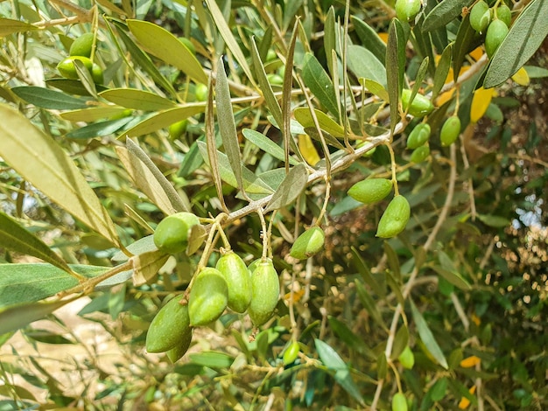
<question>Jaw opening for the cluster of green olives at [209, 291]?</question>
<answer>4.7 centimetres</answer>
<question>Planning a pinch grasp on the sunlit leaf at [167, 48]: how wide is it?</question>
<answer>1.1 centimetres</answer>
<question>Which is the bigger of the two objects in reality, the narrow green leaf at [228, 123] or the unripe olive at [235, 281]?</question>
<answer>The narrow green leaf</answer>
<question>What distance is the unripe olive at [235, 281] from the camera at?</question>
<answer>24.3 centimetres</answer>
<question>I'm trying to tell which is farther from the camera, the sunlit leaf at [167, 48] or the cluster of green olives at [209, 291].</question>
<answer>The sunlit leaf</answer>
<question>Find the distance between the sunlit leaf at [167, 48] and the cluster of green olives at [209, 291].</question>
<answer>13.5 centimetres</answer>
